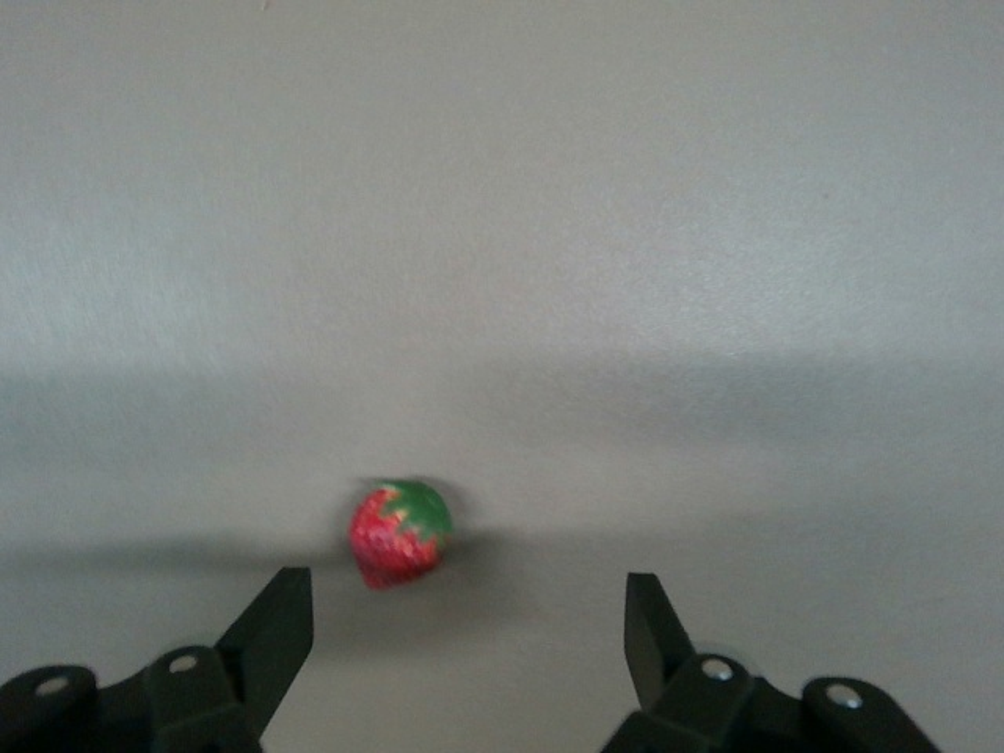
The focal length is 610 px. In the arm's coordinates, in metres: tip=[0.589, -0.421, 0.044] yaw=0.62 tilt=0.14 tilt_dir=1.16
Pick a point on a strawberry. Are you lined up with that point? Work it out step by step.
Strawberry: at (402, 526)
Going straight down, the gripper lands at: (461, 561)
Offset right in the image ≈ -0.019 m
Offset up in the image ≈ 0.017 m
Image right, in the arm's axes = (cos(yaw), sin(yaw)) = (cos(0.62), sin(0.62)) = (0.814, 0.581)
Image up, in the arm's axes = (-sin(yaw), cos(yaw)) = (-0.581, 0.814)
Move = offset right × image right + offset up × image up = -0.019 × (0.814, 0.581) + 0.017 × (-0.581, 0.814) = (-0.025, 0.003) m
New position = tip + move = (0.589, -0.421) + (-0.025, 0.003) = (0.564, -0.418) m
Distance to move = √((-0.025)² + 0.003²) = 0.025 m
Lined up (within 0.02 m)? 0.025 ≥ 0.02, so no
